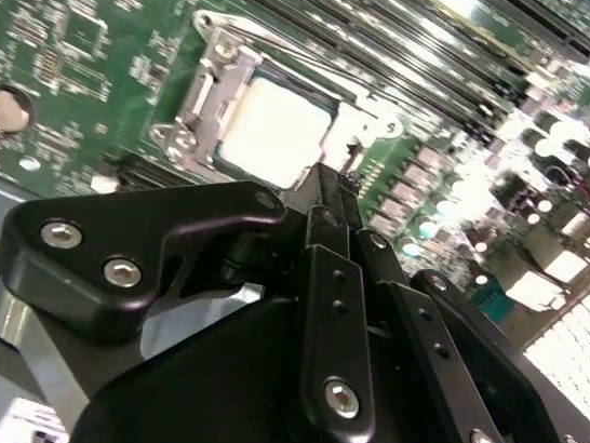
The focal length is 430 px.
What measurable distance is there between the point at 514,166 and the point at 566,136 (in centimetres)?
2.5

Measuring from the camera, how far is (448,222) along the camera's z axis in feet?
0.735

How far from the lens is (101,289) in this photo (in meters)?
0.065

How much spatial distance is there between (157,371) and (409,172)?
0.166 metres

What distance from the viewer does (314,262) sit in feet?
0.306

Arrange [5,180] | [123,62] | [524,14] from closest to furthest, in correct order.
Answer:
[524,14] → [123,62] → [5,180]

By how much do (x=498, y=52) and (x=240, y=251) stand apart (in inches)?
5.80

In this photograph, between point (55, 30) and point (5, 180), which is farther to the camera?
point (5, 180)

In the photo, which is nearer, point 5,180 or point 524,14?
point 524,14

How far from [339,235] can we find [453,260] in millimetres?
144

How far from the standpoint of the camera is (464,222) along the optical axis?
0.733 ft

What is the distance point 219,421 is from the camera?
0.060 meters

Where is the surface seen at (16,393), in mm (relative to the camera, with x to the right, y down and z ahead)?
(-96, 59, 146)

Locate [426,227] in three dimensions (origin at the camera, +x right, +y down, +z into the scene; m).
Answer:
(0.067, 0.003, 0.218)

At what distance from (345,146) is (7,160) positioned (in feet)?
0.551

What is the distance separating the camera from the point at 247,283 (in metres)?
0.110

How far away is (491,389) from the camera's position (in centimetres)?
9.7

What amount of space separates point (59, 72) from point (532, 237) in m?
0.243

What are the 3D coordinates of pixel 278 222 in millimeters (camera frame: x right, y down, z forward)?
(-4, 0, 107)

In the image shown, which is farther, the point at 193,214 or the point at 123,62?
the point at 123,62

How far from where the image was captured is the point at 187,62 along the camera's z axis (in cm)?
18.6

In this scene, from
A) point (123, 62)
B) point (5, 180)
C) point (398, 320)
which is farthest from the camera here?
point (5, 180)

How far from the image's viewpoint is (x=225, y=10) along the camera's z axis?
17.5cm
